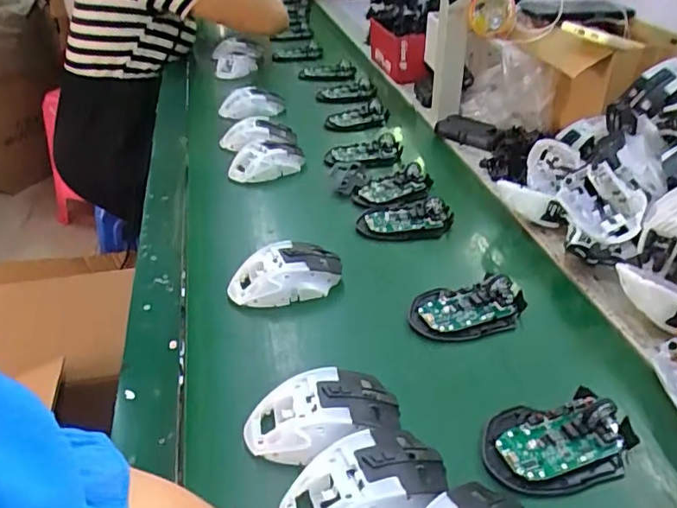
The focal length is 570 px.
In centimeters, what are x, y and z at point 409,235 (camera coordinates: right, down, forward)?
(8.1, -2.1, 65.5)

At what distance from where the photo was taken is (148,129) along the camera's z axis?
3.548 ft

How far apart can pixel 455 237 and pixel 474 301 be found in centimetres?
12.9

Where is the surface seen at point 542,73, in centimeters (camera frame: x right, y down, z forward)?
(28.6, -25.4, 80.4)

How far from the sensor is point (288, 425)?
0.415 m

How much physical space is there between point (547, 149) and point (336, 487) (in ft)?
1.750

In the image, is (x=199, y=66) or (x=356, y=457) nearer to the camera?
(x=356, y=457)

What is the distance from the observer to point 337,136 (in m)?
0.843

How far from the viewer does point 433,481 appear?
0.390m

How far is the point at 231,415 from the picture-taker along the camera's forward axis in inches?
18.48

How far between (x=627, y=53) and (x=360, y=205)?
1.316 ft

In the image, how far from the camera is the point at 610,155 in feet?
2.133

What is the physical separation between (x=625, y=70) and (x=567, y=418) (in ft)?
1.749

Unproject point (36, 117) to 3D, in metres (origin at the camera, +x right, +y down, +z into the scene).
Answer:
(-0.979, -0.444, 1.856)

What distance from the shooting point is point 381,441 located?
393 mm

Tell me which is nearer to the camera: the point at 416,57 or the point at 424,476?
the point at 424,476

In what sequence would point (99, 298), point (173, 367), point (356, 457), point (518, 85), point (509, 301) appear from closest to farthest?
1. point (356, 457)
2. point (173, 367)
3. point (509, 301)
4. point (518, 85)
5. point (99, 298)

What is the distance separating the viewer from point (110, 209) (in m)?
1.297

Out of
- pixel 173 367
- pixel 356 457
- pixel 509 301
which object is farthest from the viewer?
pixel 509 301

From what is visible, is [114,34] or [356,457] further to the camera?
[114,34]

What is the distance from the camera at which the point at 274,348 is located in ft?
1.681

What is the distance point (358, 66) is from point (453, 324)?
0.711 m

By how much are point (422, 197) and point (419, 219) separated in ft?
0.178
